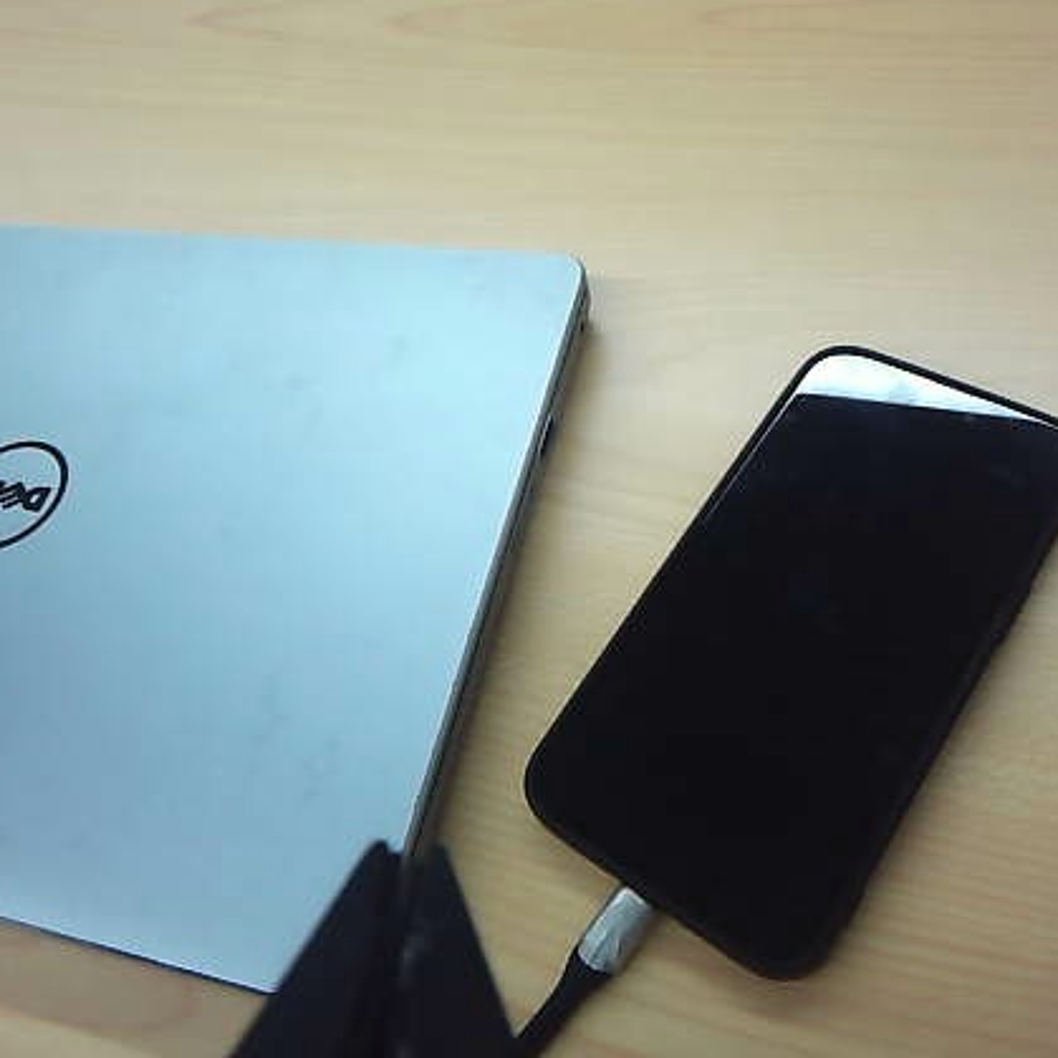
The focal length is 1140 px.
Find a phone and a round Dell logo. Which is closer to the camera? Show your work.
Phone: pixel (738, 756), depth ≈ 27.3 cm
Round Dell logo: pixel (8, 491), depth ≈ 35.9 cm
Comparison: 27.3 < 35.9
Closer: phone
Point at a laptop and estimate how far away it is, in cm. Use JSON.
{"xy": [109, 534], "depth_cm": 34.0}
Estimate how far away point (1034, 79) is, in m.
0.403
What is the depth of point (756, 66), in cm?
43.8
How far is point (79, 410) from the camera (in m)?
0.372
